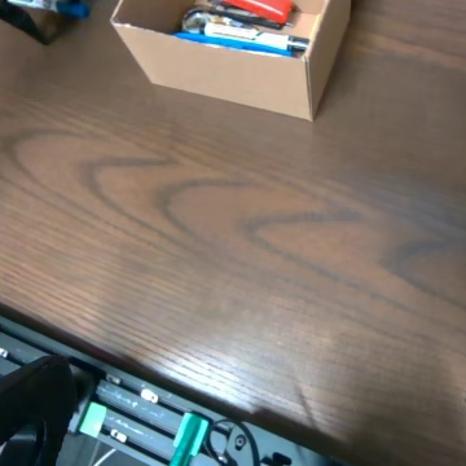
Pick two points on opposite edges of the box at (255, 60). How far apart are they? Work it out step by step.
Actual size ~ 19.8 cm
Opposite edges: (137, 60), (333, 60)
Size in pixels = 333 - 137 = 196 px
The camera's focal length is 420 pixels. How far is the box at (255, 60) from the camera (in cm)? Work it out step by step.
Distance from the camera = focal length * actual size / size in pixels = 420 * 19.8 / 196 = 42.4 cm
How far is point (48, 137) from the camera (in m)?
0.476
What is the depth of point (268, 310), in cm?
38.7
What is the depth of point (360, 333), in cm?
37.0
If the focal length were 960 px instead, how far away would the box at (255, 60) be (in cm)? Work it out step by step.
Distance from the camera = focal length * actual size / size in pixels = 960 * 19.8 / 196 = 97.0 cm
